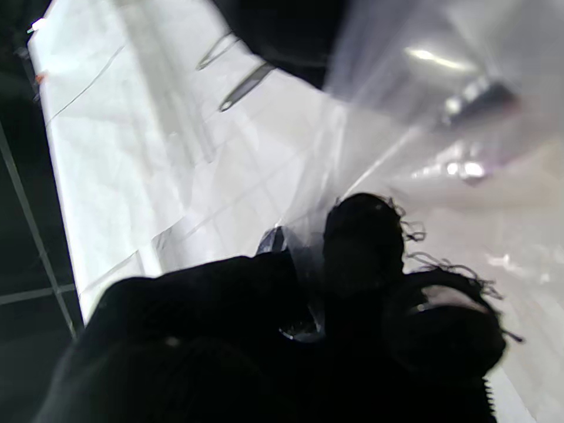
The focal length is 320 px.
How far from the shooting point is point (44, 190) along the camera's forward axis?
202.0 centimetres

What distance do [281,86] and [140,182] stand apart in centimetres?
34.9

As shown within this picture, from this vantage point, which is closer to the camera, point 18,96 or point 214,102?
point 214,102

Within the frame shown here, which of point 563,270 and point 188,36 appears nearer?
point 563,270

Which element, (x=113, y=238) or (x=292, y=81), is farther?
(x=113, y=238)

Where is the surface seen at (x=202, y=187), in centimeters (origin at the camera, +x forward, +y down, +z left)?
(60.6, -4.5, 14.7)

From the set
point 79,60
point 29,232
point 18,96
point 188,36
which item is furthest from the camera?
point 18,96

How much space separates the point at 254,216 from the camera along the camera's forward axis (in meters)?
0.549

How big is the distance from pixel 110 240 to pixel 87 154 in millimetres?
220

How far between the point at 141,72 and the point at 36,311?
1630mm

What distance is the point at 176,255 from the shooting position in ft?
1.991

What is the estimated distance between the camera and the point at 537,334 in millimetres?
360

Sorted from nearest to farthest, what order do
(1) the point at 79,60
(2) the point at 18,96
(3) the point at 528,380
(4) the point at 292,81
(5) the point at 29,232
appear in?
(3) the point at 528,380 < (4) the point at 292,81 < (1) the point at 79,60 < (5) the point at 29,232 < (2) the point at 18,96

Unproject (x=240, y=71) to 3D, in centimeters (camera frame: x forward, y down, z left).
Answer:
(60.5, -25.8, 7.6)

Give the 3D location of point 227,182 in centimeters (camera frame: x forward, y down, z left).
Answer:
(58.5, -5.2, 9.8)

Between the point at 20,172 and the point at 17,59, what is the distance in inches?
34.72

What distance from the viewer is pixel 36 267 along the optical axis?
1.804 m

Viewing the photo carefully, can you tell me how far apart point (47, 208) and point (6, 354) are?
2.699 feet

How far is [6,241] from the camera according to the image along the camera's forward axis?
1757 millimetres

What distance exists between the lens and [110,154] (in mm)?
722

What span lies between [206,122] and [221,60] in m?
0.123

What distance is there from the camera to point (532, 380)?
1.163 feet

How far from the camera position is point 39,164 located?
6.802 ft
